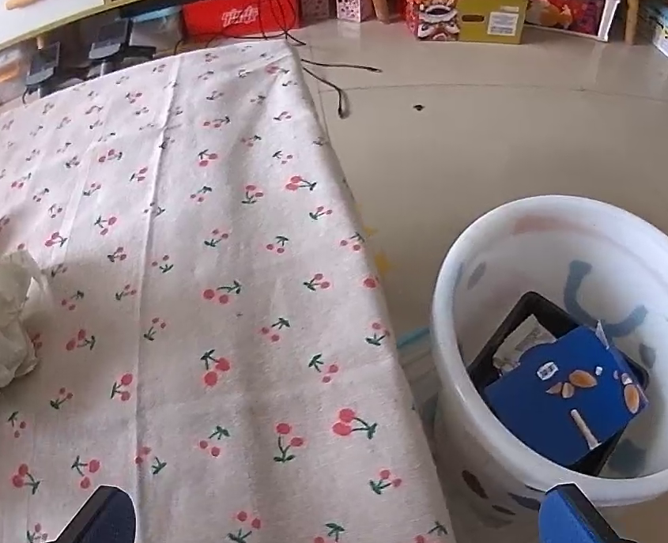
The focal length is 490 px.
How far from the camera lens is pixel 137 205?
27.8 centimetres

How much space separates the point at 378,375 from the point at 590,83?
1078mm

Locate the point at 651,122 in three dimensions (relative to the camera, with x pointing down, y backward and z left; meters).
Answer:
(-0.361, -0.884, -0.693)

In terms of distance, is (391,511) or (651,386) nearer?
(391,511)

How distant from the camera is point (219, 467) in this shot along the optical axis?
180 mm

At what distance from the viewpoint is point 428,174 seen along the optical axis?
0.754m

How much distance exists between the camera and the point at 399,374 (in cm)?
20.6

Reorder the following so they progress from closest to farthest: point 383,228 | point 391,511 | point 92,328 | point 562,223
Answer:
point 391,511
point 92,328
point 562,223
point 383,228

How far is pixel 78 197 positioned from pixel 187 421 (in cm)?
18.4

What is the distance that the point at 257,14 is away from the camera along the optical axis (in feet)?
3.548

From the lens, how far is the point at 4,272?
206 mm

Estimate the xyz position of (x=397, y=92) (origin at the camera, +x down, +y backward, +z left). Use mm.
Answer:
(-356, -911, -121)

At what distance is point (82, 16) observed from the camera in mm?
938

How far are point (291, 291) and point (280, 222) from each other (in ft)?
0.159

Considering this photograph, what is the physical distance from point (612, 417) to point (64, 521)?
0.304 m

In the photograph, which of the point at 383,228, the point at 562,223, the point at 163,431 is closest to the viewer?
the point at 163,431

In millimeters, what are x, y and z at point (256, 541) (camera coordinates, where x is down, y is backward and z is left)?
(100, -161, 30)

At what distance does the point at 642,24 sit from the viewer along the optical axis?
118.2cm

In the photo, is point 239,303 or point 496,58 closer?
point 239,303

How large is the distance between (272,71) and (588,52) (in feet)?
3.580

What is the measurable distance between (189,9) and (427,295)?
93.1 cm

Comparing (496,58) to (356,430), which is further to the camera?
(496,58)

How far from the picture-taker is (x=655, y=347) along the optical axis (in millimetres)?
288
